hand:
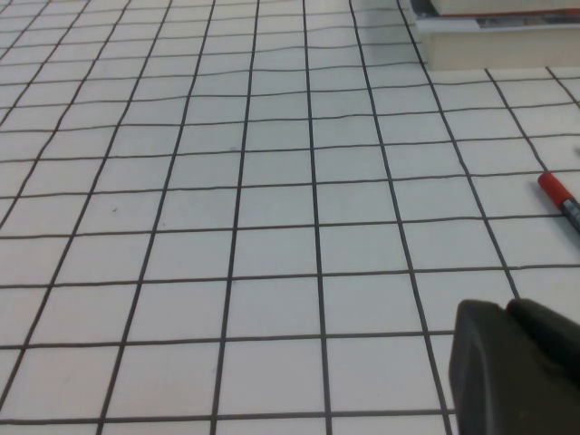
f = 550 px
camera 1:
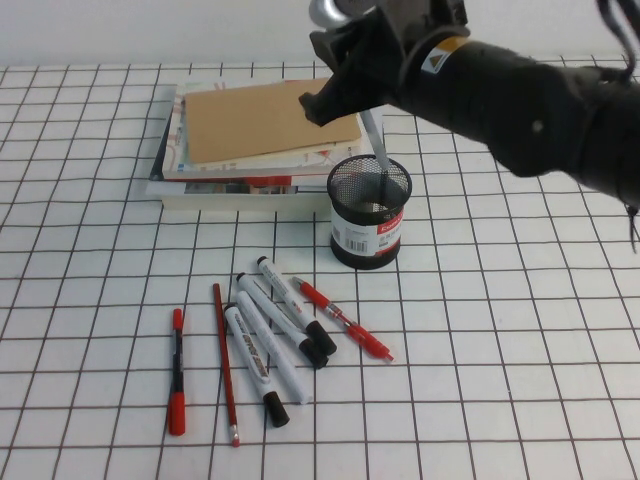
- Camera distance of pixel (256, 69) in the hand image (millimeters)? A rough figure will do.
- It's roughly 521 millimetres from the lens.
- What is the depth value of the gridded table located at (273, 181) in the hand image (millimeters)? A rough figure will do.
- 389 millimetres, roughly.
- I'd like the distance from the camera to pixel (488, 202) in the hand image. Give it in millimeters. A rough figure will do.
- Pixel (488, 202) in the hand image sits about 350 millimetres away.
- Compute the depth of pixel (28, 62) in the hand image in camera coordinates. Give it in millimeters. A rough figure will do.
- Depth: 581 millimetres.
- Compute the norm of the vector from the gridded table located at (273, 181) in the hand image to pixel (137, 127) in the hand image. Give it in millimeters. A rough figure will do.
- Close to 146 millimetres.
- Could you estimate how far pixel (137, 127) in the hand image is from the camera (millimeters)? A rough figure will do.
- Pixel (137, 127) in the hand image sits about 463 millimetres away.
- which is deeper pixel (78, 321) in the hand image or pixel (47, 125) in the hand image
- Looks like pixel (47, 125) in the hand image.
